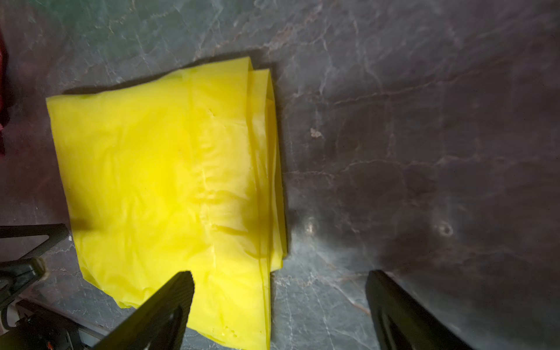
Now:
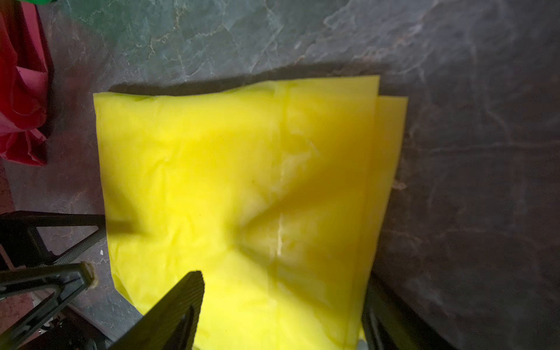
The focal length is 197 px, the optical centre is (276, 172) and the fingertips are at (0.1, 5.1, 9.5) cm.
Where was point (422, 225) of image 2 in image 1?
[333, 163]
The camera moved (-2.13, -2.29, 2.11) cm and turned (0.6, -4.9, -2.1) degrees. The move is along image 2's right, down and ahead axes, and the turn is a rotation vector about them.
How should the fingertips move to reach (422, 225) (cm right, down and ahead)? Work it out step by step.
Match in image 1: (333, 163)
Lens distortion: small
With the camera's turn undone = (333, 163) rotated by (-0.6, 4.9, 2.1) degrees = (352, 167)
Shift in x = 352 − 422 = -70 px
Pixels from centre = 352 − 276 = 76 px
Depth = (focal length × move right − pixels from centre × move ahead) / shift = (197 × (-2.13) − 76 × 2.11) / (-70) = (-419.61 − 160.36) / (-70) = -579.97 / (-70) = 8.3 cm
Right of the camera = (x − centre x) × depth / focal length = (422 − 276) × 8.3 / 197 = 6.2 cm
Down from the camera = (y − centre y) × depth / focal length = (225 − 172) × 8.3 / 197 = 2.2 cm
Offset = (right, down, depth) − fingertips = (6.2, 2.2, 8.3) − (0.1, 5.1, 9.5) = (6.1, -2.9, -1.2) cm
Between the fingers? no
